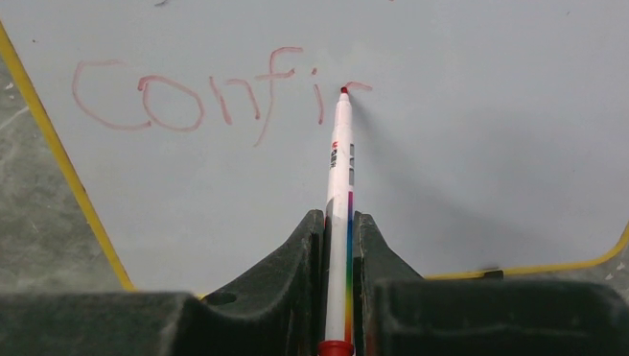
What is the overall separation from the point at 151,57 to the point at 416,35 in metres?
0.12

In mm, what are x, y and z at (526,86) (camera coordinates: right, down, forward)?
(108, -46, 200)

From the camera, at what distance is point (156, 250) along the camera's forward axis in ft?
0.89

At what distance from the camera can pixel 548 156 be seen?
0.23 m

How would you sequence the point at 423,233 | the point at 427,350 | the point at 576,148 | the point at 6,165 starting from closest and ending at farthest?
the point at 427,350 → the point at 576,148 → the point at 423,233 → the point at 6,165

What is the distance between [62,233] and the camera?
1.089ft

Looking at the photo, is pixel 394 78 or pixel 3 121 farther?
pixel 3 121

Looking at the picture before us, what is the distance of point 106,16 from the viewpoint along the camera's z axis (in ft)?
0.61

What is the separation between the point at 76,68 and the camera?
7.91 inches

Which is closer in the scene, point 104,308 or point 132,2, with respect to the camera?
point 104,308

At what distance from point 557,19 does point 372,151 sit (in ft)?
0.36

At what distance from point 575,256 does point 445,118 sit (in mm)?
159

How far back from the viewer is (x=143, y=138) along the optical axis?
22.4 centimetres

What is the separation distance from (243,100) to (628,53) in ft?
0.63

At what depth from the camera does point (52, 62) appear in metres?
0.20

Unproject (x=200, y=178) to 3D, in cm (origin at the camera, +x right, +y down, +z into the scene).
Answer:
(-6.2, 0.0, 23.9)

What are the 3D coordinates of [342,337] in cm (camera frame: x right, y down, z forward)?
(0.7, 4.0, 10.4)

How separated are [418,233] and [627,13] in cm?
16.2

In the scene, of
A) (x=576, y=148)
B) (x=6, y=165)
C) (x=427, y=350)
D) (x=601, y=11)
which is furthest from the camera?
(x=6, y=165)

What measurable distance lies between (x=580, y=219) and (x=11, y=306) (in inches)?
11.62

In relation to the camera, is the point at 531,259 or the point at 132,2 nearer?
the point at 132,2

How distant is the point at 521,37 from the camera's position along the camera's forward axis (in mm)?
184

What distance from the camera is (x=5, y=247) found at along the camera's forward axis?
0.33 meters
